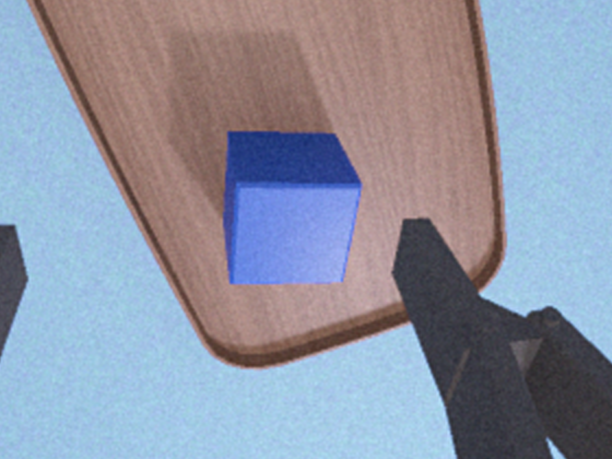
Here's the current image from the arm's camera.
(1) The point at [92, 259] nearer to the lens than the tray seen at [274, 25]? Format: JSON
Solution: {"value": false}
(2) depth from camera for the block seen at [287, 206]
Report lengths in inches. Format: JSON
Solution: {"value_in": 7.6}
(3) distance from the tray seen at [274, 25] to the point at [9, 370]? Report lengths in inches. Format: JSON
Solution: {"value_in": 9.1}
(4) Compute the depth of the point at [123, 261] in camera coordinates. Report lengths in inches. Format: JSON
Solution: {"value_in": 9.9}
